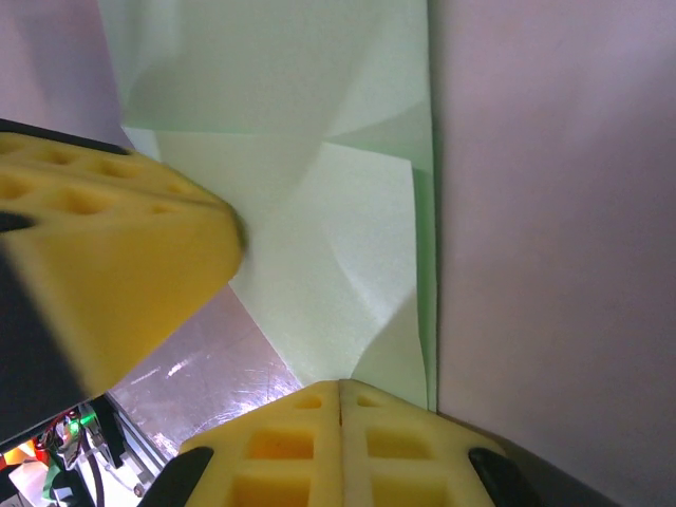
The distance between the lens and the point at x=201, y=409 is 16.5 cm.
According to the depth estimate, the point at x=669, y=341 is 4.7 cm from the camera.
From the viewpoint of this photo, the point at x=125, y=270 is 7.4 cm away.
